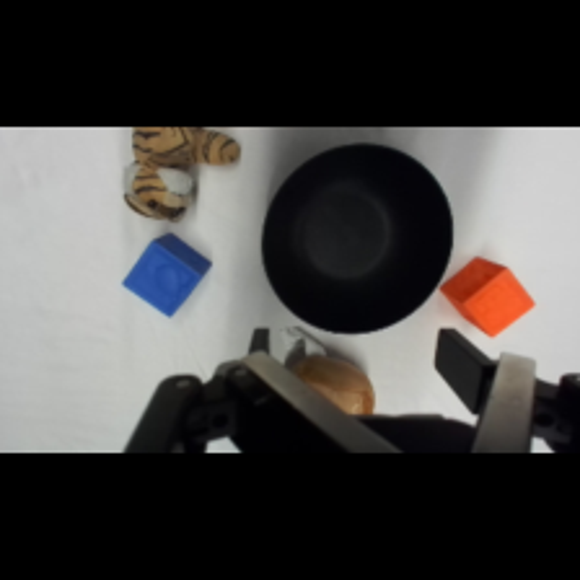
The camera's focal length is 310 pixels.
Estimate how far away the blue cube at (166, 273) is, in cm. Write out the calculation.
Actual span ≈ 5.3 cm
Endpoints: (143, 256), (191, 292)
Span in pixels = √((191 - 143)² + (292 - 256)²) = 60 px
Depth = focal length · actual span / span in pixels = 310 · 5.3 / 60 = 27.4 cm
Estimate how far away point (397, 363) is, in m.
0.391
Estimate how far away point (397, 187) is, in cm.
30.5
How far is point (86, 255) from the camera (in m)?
0.335
